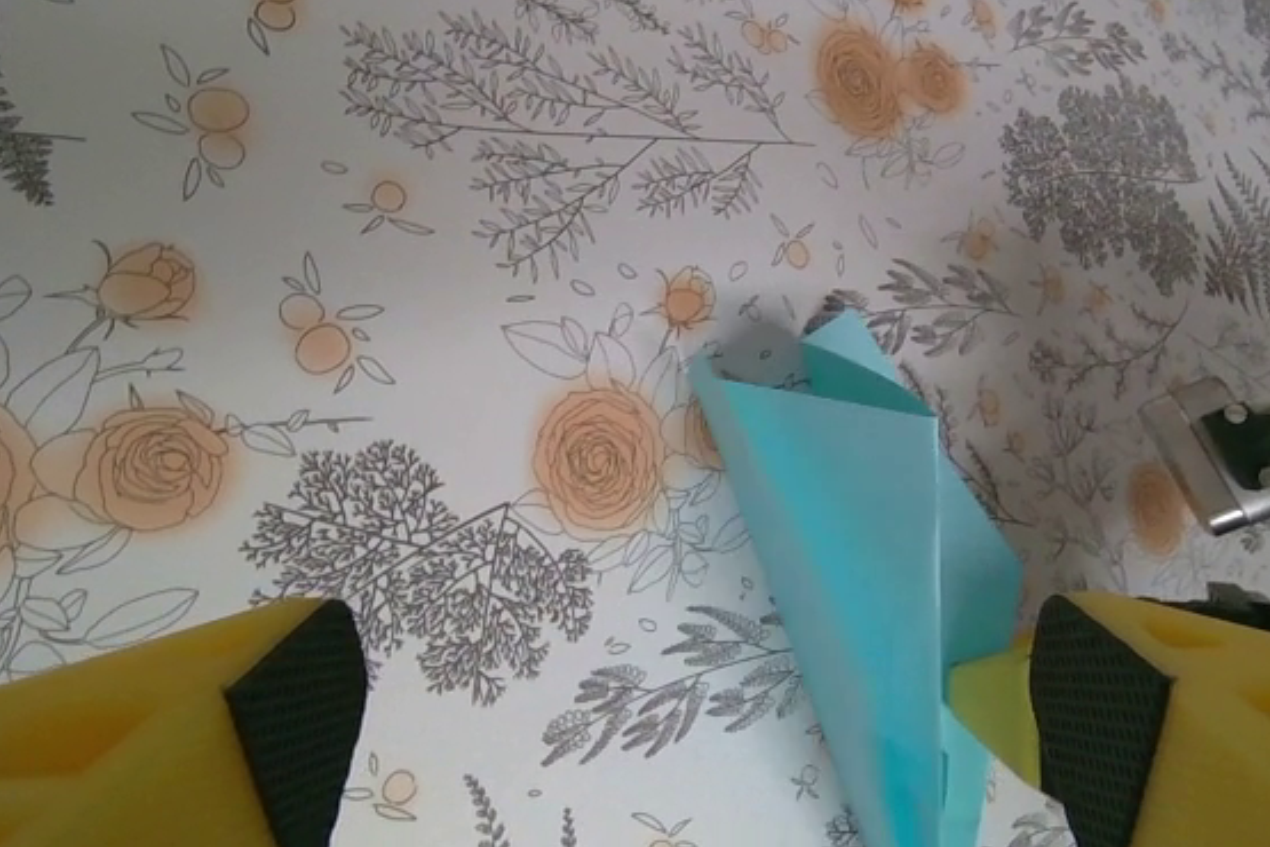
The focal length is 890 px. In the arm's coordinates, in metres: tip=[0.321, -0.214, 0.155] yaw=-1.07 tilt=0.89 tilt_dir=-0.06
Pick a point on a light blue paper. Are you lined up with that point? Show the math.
Light blue paper: at (891, 573)
Going straight down, the gripper lands at: (373, 594)
Error right in the image ≈ 0.114 m
Error up in the image ≈ 0.002 m
Image right, in the arm's axes = (cos(yaw), sin(yaw)) = (cos(-1.07), sin(-1.07)) = (0.480, -0.877)
Image up, in the arm's axes = (-sin(yaw), cos(yaw)) = (0.877, 0.480)
Move = error right · image right + error up · image up = 0.114 · (0.480, -0.877) + 0.002 · (0.877, 0.480) = (0.056, -0.099) m
Target = tip + move = (0.321, -0.214) + (0.056, -0.099) = (0.377, -0.313) m
Distance to move = √(0.056² + (-0.099)²) = 0.114 m
Lined up (within 0.02 m)? 0.114 ≥ 0.02, so no
